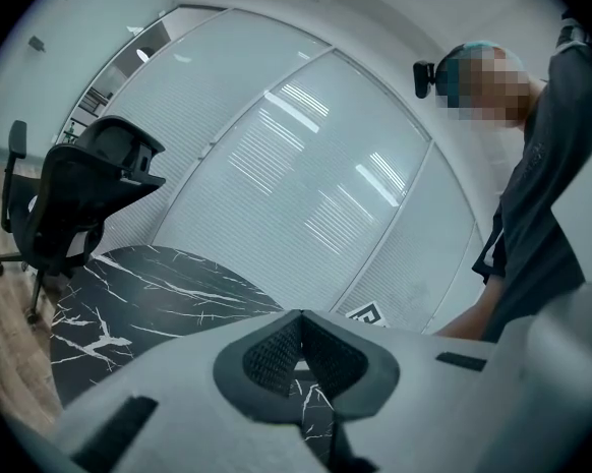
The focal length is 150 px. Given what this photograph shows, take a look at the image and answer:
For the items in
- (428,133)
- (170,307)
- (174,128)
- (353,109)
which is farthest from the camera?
(428,133)

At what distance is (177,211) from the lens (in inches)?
26.80

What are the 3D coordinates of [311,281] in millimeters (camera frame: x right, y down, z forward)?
(86, 246, 820)

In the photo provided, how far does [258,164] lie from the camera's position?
73.2 centimetres

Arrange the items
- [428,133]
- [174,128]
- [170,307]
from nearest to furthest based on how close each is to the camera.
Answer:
[170,307] → [174,128] → [428,133]

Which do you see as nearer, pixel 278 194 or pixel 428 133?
pixel 278 194

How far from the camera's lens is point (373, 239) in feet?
2.83

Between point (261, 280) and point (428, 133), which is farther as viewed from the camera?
point (428, 133)

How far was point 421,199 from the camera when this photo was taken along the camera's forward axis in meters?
0.91

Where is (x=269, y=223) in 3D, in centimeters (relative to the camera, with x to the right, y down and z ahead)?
(-13.5, -6.6, 76.2)

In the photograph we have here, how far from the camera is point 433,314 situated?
1071 mm

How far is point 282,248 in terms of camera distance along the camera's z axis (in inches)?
30.74

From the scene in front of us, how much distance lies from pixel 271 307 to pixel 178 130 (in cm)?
104.9

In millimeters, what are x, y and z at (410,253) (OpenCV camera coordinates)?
(808, 123, 932)

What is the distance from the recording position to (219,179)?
706mm

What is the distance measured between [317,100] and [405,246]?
1103 millimetres

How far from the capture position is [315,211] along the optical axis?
31.25 inches

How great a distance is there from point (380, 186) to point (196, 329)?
1075 millimetres

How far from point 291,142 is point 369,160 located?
18.83 inches

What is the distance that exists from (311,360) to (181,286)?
47.6 cm

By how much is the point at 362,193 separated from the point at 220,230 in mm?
801

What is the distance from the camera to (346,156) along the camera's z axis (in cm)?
79.7

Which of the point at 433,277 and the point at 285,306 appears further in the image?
the point at 433,277
